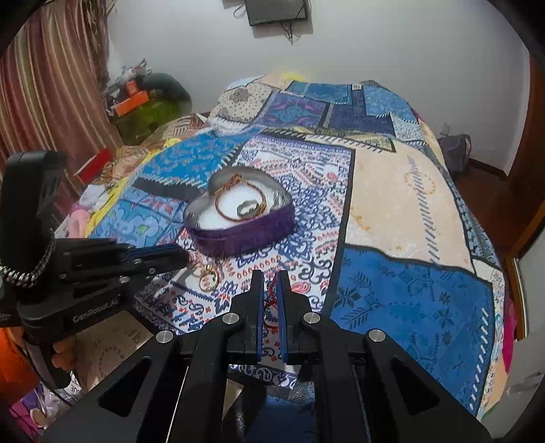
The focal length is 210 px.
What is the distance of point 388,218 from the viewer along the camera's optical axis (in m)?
0.203

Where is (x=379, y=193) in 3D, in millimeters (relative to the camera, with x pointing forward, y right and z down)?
(231, 141, -39)

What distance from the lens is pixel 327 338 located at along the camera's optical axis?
0.063 metres

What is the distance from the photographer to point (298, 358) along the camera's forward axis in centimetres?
6.2

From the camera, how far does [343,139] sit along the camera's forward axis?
32.1cm

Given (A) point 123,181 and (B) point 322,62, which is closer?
(A) point 123,181

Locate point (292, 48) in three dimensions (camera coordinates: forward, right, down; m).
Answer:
(1.052, 0.181, -1.202)

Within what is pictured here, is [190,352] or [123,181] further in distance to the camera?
[123,181]

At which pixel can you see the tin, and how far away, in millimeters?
(244, 237), 176 millimeters

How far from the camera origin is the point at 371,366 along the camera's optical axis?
0.050 metres

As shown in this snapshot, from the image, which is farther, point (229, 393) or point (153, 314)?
point (153, 314)

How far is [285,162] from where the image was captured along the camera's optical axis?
0.947 feet

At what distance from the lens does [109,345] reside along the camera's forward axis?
12.0cm

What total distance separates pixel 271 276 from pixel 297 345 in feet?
0.321

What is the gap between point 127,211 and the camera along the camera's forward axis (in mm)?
250

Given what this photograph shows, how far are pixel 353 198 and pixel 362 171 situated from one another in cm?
6.4

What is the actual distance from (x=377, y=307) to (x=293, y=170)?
204 mm

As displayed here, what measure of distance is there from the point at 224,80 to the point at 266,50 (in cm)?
42.6
